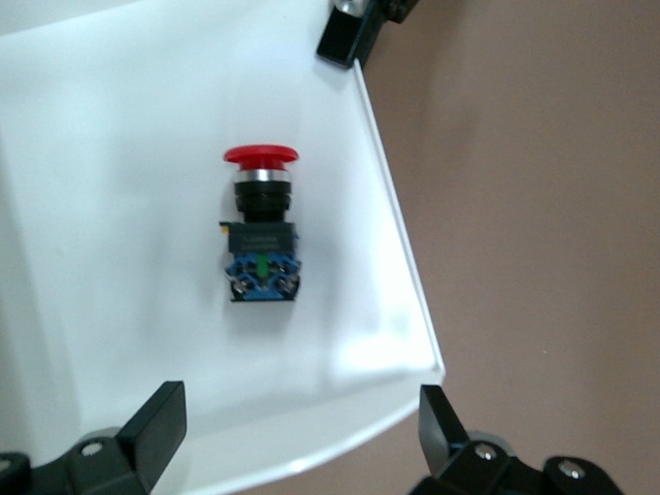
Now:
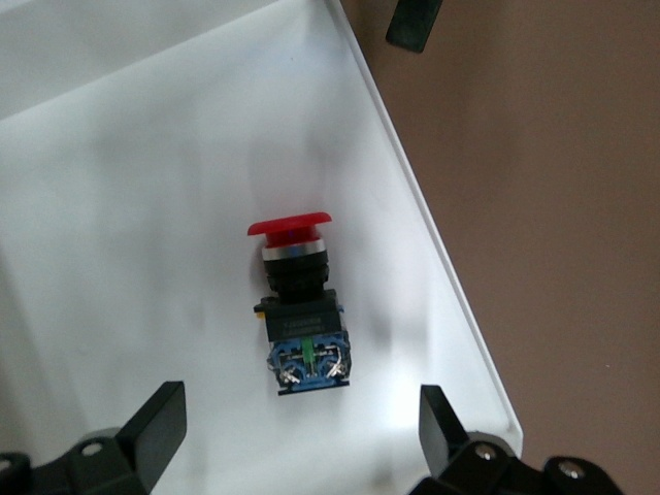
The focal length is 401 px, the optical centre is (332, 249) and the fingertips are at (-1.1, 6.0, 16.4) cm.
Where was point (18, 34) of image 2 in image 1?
out of view
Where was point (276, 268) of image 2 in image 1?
[244, 189]
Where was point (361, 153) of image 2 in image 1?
[334, 107]
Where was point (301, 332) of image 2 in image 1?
[258, 247]
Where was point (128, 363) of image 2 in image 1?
[102, 265]
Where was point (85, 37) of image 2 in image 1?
out of view
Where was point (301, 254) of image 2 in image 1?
[268, 179]
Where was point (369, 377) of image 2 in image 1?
[314, 297]
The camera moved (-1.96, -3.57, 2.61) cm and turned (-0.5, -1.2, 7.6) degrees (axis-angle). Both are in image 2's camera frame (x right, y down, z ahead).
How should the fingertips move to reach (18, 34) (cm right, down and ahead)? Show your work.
Match in image 1: out of view, so can't triangulate
Estimated depth ~ 17.6 cm
Right of the camera = (x - centre x) * depth / focal length = (18 - 332) * 17.6 / 401 = -13.8 cm
Down from the camera = (y - centre y) * depth / focal length = (34 - 249) * 17.6 / 401 = -9.4 cm
Offset = (right, down, depth) - fingertips = (-13.8, -9.4, 17.6) - (-1.1, 6.0, 16.4) = (-12.7, -15.4, 1.2) cm
Between the fingers? no
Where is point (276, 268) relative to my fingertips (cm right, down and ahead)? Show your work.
Match in image 1: (244, 189)
Lens distortion: small
With the camera's turn undone = (244, 189) rotated by (0.5, 1.2, -7.6) degrees = (245, 197)
Shift in y = 197 - 268 = -71 px
Pixels from centre = 197 - 249 = -52 px
Depth = (focal length * move down - pixels from centre * move ahead) / shift = (401 * (-3.57) - (-52) * 2.61) / (-71) = (-1431.57 - (-135.72)) / (-71) = -1295.85 / (-71) = 18.3 cm
Right of the camera = (x - centre x) * depth / focal length = (276 - 332) * 18.3 / 401 = -2.6 cm
Down from the camera = (y - centre y) * depth / focal length = (268 - 249) * 18.3 / 401 = 0.9 cm
Offset = (right, down, depth) - fingertips = (-2.6, 0.9, 18.3) - (-1.1, 6.0, 16.4) = (-1.5, -5.1, 1.9) cm
Between the fingers? no
